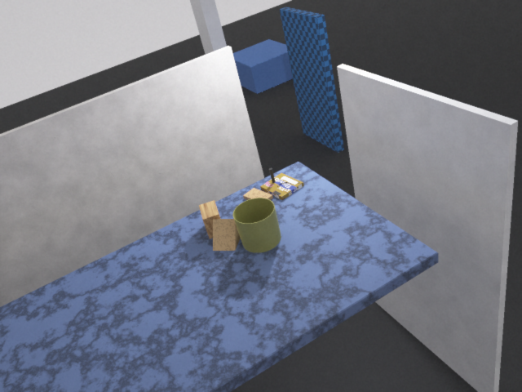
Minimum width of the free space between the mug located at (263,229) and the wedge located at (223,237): 8 mm
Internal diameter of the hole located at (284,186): 40 mm
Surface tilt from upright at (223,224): 41 deg
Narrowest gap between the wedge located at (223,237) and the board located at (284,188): 164 mm
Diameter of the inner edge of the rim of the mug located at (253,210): 95 mm
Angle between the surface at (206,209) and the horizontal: 0 deg
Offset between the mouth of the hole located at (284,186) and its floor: 3 mm
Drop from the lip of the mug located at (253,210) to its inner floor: 85 mm
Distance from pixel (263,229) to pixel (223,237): 122 mm
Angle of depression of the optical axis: 33 deg
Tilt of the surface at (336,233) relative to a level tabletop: 0 deg
